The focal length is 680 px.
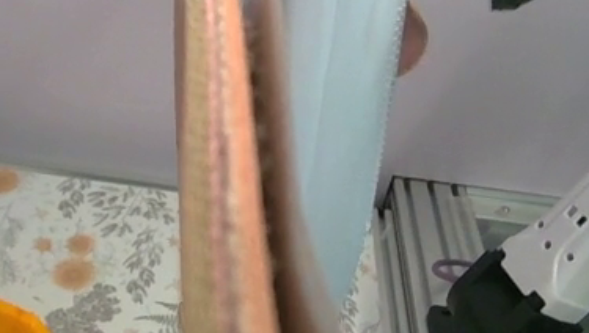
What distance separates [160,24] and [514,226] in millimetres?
475

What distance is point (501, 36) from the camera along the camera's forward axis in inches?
29.86

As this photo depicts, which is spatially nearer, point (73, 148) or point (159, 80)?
point (159, 80)

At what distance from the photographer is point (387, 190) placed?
34.18 inches

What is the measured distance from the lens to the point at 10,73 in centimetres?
78.0

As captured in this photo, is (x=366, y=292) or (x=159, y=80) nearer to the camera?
(x=366, y=292)

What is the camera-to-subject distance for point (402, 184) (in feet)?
2.825

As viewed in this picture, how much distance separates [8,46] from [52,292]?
306 millimetres

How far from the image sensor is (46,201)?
737 millimetres

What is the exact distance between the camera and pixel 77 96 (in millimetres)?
798

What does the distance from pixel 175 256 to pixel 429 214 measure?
0.310m

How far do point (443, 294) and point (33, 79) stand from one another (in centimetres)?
52.4

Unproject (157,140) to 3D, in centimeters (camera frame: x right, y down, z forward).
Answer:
(-17.2, -3.2, 83.6)

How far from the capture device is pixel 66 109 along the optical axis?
0.810 metres

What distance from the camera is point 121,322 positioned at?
0.626 m

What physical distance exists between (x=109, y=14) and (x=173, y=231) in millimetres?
252

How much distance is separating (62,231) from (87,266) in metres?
0.060

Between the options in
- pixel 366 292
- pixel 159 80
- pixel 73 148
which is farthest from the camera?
pixel 73 148

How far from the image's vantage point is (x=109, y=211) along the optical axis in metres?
0.741

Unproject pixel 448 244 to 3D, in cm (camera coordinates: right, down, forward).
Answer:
(17.1, 8.7, 78.9)

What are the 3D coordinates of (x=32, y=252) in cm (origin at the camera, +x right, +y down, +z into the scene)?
(-26.9, 8.8, 67.5)

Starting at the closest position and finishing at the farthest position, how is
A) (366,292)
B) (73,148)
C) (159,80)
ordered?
(366,292), (159,80), (73,148)

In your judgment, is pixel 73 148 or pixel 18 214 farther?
pixel 73 148
